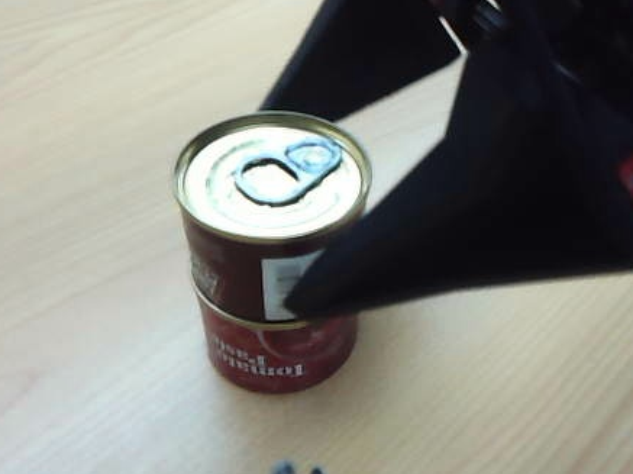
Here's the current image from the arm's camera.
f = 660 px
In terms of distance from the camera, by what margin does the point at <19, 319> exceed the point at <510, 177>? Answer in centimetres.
About 9.8 cm.
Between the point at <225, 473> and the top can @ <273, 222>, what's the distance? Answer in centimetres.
About 8.3 cm.
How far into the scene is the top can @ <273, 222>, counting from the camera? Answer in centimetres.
About 17.4 cm.
